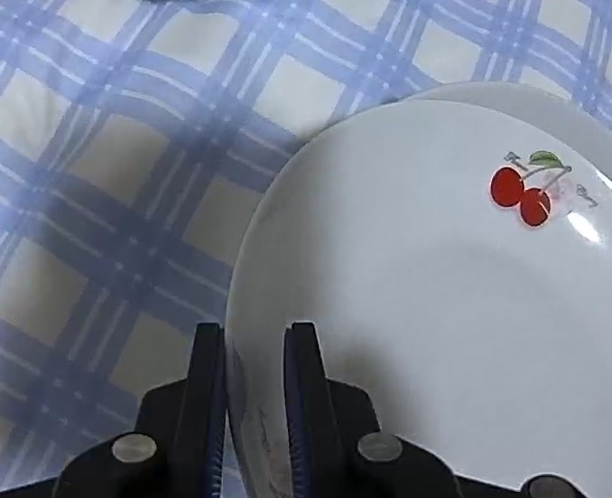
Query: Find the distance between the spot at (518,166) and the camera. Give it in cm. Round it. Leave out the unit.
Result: 19
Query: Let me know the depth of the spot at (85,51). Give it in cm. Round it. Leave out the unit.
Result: 20
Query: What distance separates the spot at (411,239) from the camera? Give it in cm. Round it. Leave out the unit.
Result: 18
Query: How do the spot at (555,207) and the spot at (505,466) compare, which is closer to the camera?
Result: spot at (505,466)
